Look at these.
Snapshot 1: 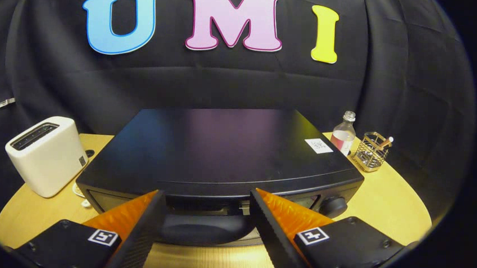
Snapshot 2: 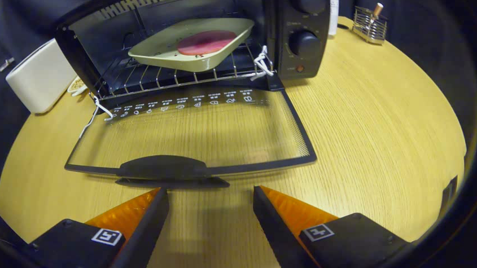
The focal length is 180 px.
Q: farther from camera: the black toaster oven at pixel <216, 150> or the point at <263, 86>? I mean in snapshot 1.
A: The point at <263, 86>.
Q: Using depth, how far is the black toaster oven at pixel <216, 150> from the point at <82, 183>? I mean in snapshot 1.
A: 0.157 m.
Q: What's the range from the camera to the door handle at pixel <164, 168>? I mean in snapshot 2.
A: 0.136 m.
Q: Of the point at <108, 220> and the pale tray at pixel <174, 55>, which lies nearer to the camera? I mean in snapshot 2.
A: The point at <108, 220>.
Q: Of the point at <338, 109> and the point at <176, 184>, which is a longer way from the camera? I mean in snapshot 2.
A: The point at <338, 109>.
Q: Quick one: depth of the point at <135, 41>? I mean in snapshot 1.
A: 0.484 m.
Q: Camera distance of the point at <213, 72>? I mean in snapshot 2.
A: 0.214 m.
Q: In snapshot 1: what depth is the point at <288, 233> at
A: 0.085 m.
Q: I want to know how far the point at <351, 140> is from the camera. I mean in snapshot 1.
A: 0.415 m.
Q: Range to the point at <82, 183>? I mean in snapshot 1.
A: 0.130 m.
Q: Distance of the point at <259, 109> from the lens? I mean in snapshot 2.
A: 0.233 m.
